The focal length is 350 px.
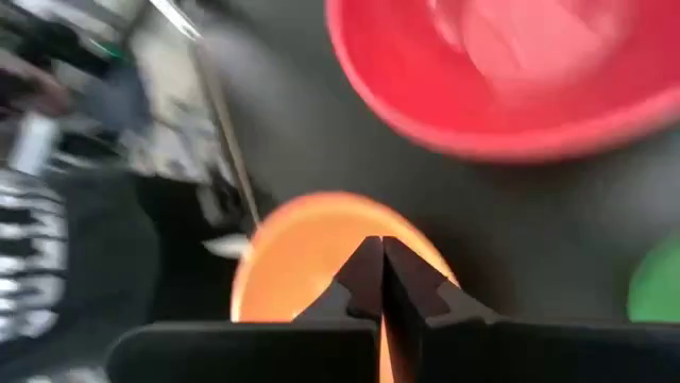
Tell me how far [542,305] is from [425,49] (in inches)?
9.02

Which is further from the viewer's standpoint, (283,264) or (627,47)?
(283,264)

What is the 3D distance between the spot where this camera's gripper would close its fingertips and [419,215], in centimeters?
22.8

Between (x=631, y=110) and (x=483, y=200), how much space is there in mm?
141

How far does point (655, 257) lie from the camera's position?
0.737 feet

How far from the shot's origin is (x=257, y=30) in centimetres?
52.9

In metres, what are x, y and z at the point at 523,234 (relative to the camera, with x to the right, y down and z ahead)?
(0.145, 0.033, 0.273)

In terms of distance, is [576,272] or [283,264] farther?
[283,264]

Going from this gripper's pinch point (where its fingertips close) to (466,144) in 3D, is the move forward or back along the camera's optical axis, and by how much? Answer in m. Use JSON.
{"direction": "forward", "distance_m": 0.097}

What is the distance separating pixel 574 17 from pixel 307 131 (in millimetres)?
286

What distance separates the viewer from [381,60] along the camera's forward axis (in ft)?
0.930

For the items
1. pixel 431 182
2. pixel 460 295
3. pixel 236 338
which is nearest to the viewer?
pixel 236 338

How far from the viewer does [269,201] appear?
46.0 cm

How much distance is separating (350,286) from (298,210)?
26.2 centimetres

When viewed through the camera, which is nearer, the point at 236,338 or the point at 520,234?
the point at 236,338

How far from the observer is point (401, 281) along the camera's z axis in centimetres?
7.4

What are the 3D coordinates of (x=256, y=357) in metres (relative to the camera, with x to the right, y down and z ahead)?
(-0.008, 0.016, 0.034)

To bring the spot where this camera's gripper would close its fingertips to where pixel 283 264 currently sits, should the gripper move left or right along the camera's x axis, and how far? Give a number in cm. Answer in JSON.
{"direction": "left", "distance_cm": 7.1}

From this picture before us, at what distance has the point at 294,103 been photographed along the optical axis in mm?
455

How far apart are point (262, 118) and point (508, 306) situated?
0.383m

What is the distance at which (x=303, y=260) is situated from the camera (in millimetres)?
359

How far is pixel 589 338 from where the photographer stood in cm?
3.3

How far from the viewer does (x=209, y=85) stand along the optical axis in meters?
0.592

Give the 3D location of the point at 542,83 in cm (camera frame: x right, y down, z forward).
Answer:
(15.6, -8.5, 26.5)

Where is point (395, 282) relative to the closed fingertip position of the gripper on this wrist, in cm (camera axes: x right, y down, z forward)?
(0.2, 0.2, -3.1)

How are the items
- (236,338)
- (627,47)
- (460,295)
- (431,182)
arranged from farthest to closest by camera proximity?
(431,182)
(627,47)
(460,295)
(236,338)

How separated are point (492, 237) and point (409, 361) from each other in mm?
244
